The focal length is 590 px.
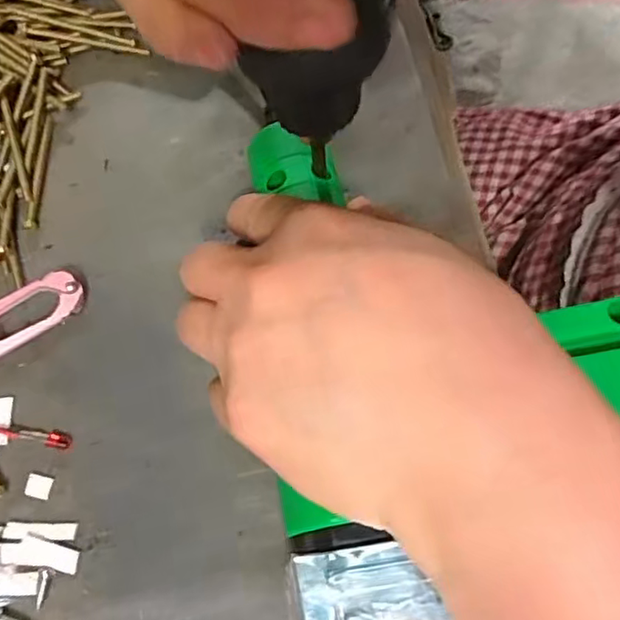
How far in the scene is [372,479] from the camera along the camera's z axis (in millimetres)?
139

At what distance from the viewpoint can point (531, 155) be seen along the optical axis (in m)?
0.41

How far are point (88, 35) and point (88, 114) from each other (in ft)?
0.13

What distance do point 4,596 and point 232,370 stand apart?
0.403 feet

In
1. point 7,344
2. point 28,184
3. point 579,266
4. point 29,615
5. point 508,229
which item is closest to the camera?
point 29,615

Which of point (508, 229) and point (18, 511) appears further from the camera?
point (508, 229)

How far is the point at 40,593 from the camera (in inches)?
7.57

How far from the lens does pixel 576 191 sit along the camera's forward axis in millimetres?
354

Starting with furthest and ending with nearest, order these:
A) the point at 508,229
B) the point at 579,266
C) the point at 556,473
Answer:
the point at 508,229 → the point at 579,266 → the point at 556,473

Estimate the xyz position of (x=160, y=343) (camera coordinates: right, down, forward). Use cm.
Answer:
(-6.0, 1.3, 22.8)

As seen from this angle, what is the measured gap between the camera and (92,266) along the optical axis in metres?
0.24

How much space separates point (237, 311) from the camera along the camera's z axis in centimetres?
15.8

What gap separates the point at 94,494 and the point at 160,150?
0.14 m

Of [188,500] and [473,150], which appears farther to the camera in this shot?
[473,150]

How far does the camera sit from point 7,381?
0.713 feet

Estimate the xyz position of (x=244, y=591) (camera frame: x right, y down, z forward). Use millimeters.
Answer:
(-23, 98, 200)

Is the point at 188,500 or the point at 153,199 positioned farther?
the point at 153,199

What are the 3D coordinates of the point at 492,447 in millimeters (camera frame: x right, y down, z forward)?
(38, 29, 127)

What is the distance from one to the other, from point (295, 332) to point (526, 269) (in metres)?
0.24

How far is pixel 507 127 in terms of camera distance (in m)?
0.43

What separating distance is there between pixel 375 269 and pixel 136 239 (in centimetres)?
12.9

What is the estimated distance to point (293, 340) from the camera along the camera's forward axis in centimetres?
14.8
